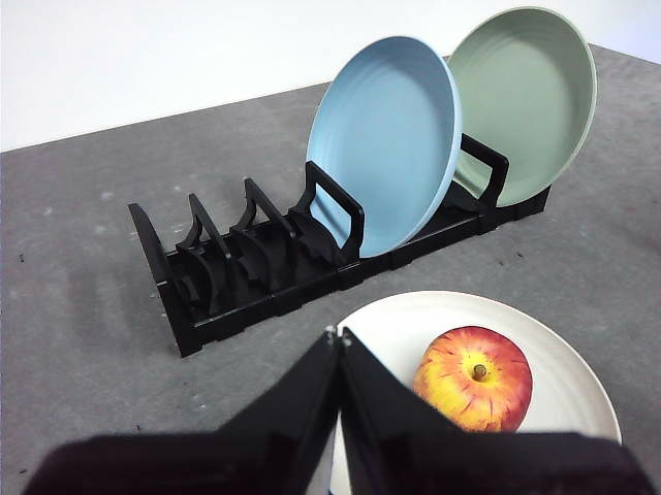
Prompt: Along the viewing direction, how far away is the point at (91, 297)? I need it in cm.
Response: 42.8 centimeters

Prompt: Say whether the point at (344, 315) is located less than 98 centimeters from the camera that shot this. (yes/no)
Response: Yes

Prompt: What is the depth value of the point at (325, 36)? I need it in cm.
Response: 79.7 centimeters

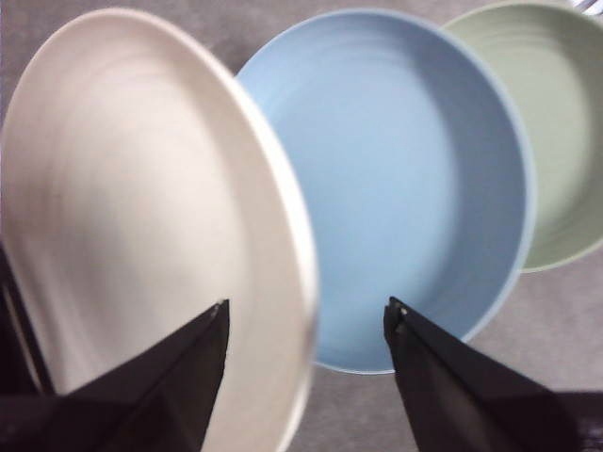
Prompt: Along the viewing direction, how far away is the point at (406, 161)? I need it in cm.
Response: 24.3 centimeters

Prompt: Say whether the point at (120, 411) is located less than 4 centimeters from the camera that shot this. (yes/no)
Response: No

Prompt: What is the depth value of the point at (27, 45)? I need it in cm.
Response: 32.1 centimeters

